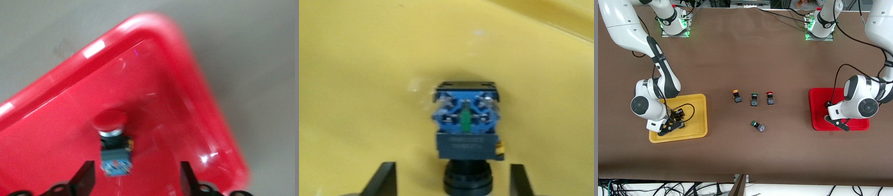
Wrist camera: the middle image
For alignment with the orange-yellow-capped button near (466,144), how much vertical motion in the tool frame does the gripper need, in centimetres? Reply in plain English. 1.7 cm up in the tool frame.
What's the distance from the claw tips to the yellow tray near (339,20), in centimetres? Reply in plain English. 11.7 cm from the fingertips.
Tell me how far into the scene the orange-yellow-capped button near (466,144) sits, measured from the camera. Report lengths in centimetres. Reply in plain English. Roughly 16.6 cm from the viewpoint.
